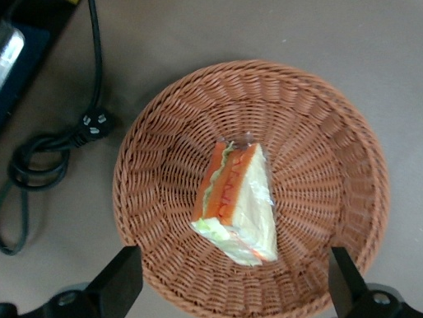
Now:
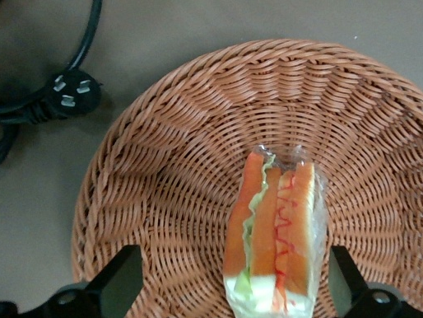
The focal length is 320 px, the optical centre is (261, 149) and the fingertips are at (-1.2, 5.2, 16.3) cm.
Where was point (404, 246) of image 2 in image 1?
[344, 190]
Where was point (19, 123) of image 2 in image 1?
[69, 148]
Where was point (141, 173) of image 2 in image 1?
[149, 168]
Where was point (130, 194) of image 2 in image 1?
[145, 182]
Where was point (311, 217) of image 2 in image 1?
[250, 181]
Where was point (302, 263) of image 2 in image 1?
[234, 209]
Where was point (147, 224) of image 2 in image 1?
[161, 200]
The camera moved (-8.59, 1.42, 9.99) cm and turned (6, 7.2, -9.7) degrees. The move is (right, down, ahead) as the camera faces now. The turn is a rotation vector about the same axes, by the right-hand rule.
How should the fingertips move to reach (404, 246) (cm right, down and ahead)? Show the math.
In image 1: (344, 190)
Lens distortion: small
With the camera's turn undone = (344, 190) rotated by (-6, -7.2, 9.7) degrees = (293, 233)
Parallax in x = 293 - 404 = -111 px
Pixels from centre = 293 - 261 = 32 px
Depth = (focal length · move right - pixels from centre · move ahead) / parallax = (320 · (-8.59) - 32 · 9.99) / (-111) = (-2748.8 - 319.68) / (-111) = -3068.48 / (-111) = 27.6 cm
Right of the camera ≈ 12.5 cm
Down from the camera ≈ 8.5 cm
Offset = (right, down, depth) - fingertips = (12.5, 8.5, 27.6) - (-1.2, 5.2, 16.3) = (13.7, 3.3, 11.3) cm
Between the fingers? no
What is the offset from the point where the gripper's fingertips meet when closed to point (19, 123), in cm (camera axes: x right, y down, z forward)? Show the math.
In image 1: (69, 148)
Lens distortion: small
With the camera's turn undone = (69, 148) rotated by (-6, -7.2, 9.7) degrees = (10, 144)
Parallax in y = 144 - 123 = 21 px
Pixels from centre = 144 - 149 = -5 px
Depth = (focal length · move down - pixels from centre · move ahead) / parallax = (320 · 1.42 - (-5) · 9.99) / 21 = (454.4 - (-49.95)) / 21 = 504.35 / 21 = 24.0 cm
Right of the camera ≈ -18.3 cm
Down from the camera ≈ -2.0 cm
Offset = (right, down, depth) - fingertips = (-18.3, -2.0, 24.0) - (-1.2, 5.2, 16.3) = (-17.1, -7.2, 7.7) cm
Between the fingers? no
